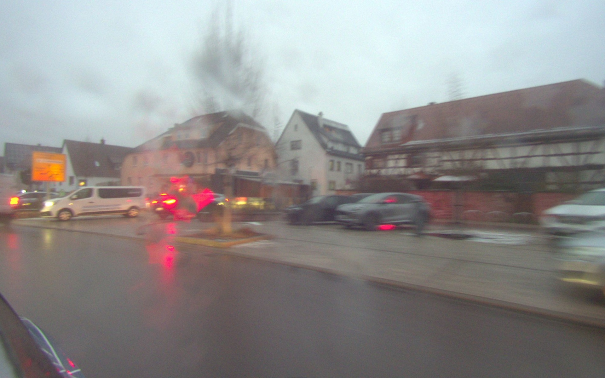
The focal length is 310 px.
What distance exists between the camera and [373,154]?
3152cm

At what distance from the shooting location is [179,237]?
36.0ft

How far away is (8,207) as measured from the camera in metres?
14.3

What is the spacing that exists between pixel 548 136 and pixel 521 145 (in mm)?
1712

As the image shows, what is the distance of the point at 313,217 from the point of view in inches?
569

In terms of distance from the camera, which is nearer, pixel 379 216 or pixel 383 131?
pixel 379 216

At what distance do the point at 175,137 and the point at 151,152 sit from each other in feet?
11.0

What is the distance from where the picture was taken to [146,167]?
3892 cm

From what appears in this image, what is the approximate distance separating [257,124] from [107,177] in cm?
4689

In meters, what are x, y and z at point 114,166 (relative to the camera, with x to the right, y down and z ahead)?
(-28.77, -3.31, 49.27)

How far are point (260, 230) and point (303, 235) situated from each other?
2450 millimetres

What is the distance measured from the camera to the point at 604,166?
800 inches

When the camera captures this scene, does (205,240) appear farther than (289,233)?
No

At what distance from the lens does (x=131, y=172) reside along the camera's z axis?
134 ft

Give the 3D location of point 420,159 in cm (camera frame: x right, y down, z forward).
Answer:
(1235, -280, 3158)

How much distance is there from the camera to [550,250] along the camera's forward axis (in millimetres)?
8380

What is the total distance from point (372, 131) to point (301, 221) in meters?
22.9

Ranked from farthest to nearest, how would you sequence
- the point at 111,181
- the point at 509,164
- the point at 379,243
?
the point at 111,181 > the point at 509,164 > the point at 379,243

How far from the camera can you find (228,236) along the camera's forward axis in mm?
10273

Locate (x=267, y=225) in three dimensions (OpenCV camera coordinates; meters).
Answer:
(-1.42, 1.74, 14.86)

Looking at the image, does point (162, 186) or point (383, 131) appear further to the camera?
point (162, 186)

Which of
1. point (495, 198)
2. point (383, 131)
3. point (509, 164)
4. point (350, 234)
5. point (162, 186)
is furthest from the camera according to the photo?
point (162, 186)

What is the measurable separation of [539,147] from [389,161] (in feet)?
38.2
